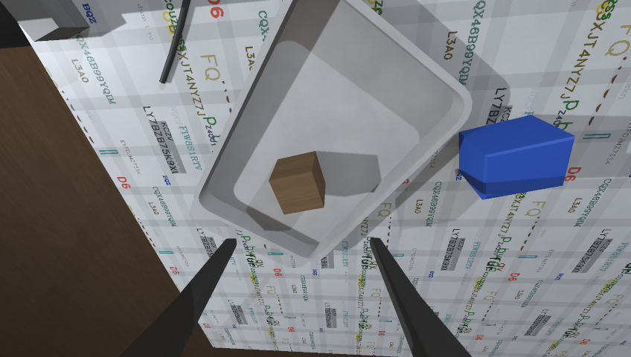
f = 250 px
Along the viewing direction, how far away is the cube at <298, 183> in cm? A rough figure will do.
Approximately 21 centimetres.
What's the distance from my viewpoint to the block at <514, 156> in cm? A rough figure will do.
Somewhere near 17 centimetres.
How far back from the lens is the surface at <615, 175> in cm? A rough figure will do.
23 centimetres from the camera.
